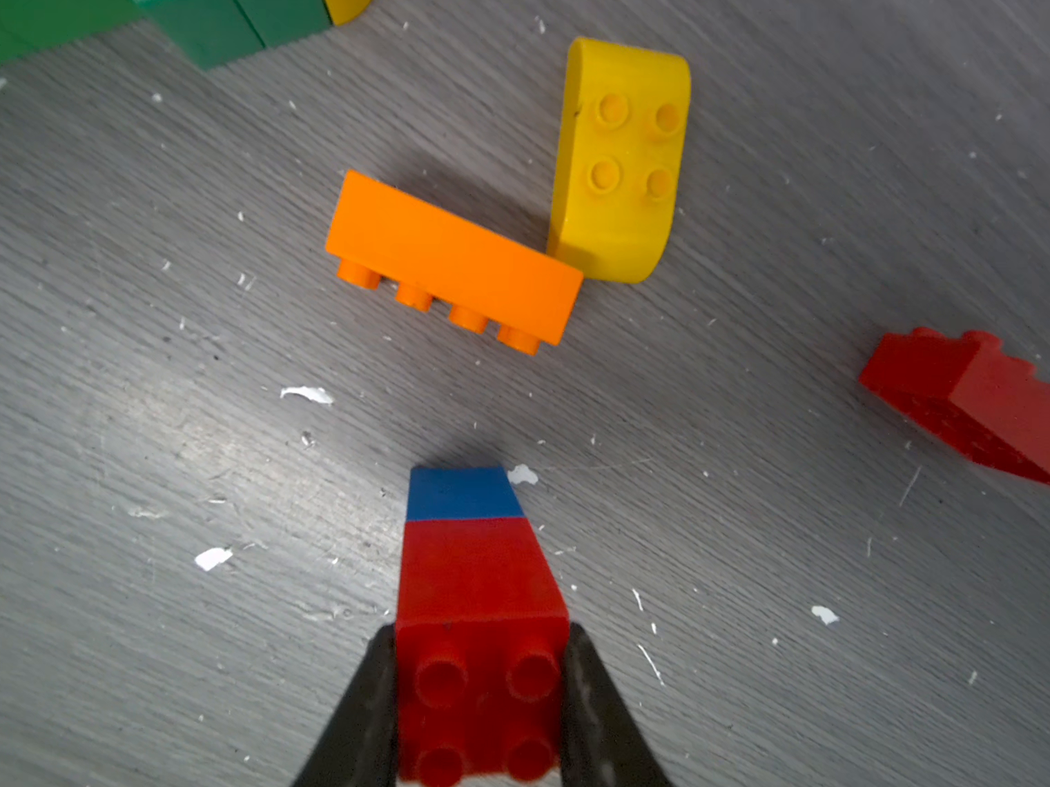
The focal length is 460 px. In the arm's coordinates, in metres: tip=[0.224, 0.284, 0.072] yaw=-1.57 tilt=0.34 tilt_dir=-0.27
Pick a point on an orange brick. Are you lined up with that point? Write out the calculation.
Orange brick: at (395, 238)
Going straight down, the gripper lands at: (488, 647)
Gap right in the image ≈ -0.021 m
Gap up in the image ≈ 0.079 m
Image right, in the arm's axes = (cos(yaw), sin(yaw)) = (cos(-1.57), sin(-1.57)) = (0.001, -1.000)
Image up, in the arm's axes = (-sin(yaw), cos(yaw)) = (1.000, 0.001)
Move = gap right × image right + gap up × image up = -0.021 × (0.001, -1.000) + 0.079 × (1.000, 0.001) = (0.079, 0.021) m
Target = tip + move = (0.224, 0.284) + (0.079, 0.021) = (0.303, 0.305) m
Distance to move = √(0.079² + 0.021²) = 0.082 m
Lined up (within 0.02 m)? 0.082 ≥ 0.02, so no
